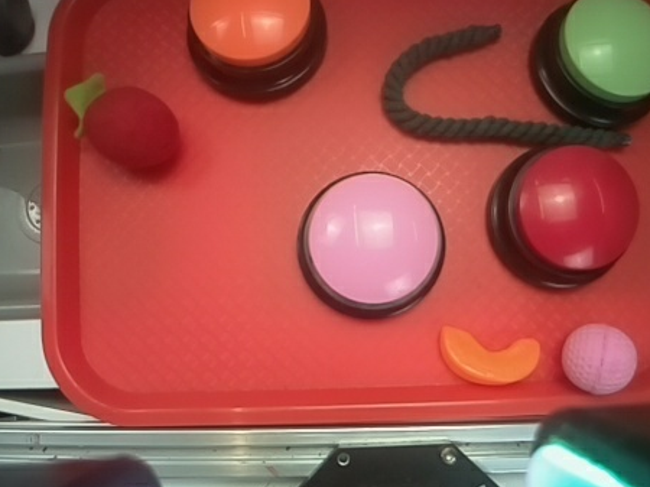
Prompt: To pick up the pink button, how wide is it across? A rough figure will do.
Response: approximately 8cm

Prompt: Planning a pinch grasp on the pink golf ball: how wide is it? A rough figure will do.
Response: approximately 4cm

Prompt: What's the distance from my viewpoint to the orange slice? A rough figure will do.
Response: approximately 28cm

